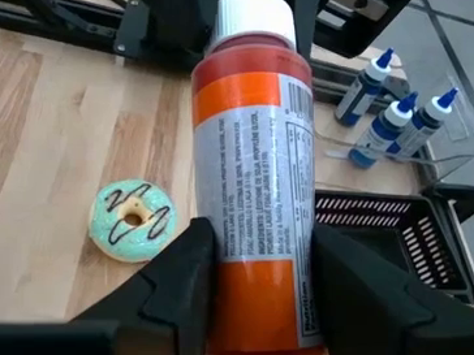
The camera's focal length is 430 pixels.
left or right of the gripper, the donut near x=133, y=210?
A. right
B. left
B
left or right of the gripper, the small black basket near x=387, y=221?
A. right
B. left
A
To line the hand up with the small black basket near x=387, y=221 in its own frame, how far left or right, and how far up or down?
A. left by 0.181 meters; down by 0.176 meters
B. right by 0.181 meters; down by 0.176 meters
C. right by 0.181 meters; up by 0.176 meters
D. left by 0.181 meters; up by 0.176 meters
B
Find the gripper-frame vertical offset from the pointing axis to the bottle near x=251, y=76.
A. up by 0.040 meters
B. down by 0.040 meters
A
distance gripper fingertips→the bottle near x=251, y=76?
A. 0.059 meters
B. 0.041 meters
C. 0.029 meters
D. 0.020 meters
B
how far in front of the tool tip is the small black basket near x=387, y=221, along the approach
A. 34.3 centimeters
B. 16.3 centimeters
A
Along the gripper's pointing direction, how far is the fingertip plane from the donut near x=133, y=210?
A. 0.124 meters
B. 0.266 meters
B
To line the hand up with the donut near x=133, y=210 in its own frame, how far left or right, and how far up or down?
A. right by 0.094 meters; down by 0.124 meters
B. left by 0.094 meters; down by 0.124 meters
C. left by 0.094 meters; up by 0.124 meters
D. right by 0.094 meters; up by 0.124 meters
B
